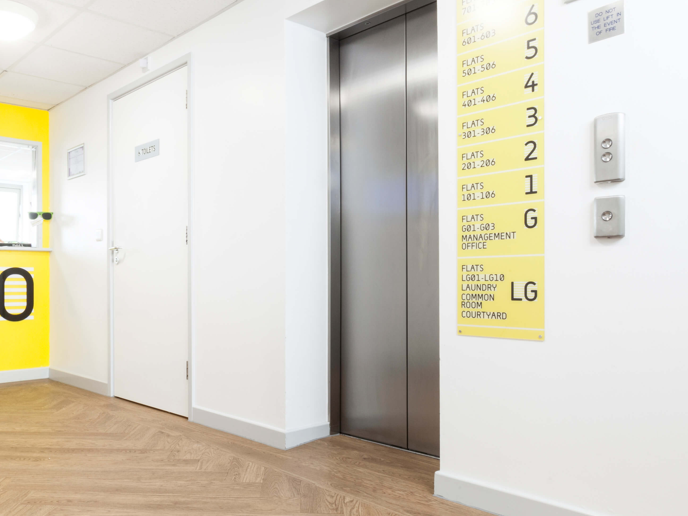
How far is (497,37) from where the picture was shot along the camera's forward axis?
2438 mm

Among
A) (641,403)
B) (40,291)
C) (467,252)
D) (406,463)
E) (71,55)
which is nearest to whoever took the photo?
(641,403)

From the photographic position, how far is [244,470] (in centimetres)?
287

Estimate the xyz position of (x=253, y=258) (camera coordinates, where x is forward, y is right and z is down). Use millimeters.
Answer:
(3426, -514, -3)

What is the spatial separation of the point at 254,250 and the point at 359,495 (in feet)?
4.53

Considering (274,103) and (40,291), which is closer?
(274,103)

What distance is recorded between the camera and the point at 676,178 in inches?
81.6

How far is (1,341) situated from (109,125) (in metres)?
2.12

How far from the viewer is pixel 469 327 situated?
2.54m

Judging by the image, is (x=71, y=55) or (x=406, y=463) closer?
(x=406, y=463)

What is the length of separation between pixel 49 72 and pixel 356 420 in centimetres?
334

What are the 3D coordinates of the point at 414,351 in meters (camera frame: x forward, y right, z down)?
(3.24, 0.32, 0.46)

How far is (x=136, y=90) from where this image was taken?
432cm

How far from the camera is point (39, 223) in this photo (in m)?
5.28

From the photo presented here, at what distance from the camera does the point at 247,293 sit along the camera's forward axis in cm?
347

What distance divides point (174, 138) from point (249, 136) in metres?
0.79

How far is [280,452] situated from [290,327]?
2.03 ft

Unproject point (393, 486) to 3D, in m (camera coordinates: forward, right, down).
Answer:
(2.73, 0.18, 0.94)

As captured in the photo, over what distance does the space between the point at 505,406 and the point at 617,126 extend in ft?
3.44

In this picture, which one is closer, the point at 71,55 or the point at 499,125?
the point at 499,125

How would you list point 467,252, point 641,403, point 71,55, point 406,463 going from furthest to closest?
1. point 71,55
2. point 406,463
3. point 467,252
4. point 641,403

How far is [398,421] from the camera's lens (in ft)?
10.9

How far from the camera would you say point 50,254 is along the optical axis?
17.5 feet
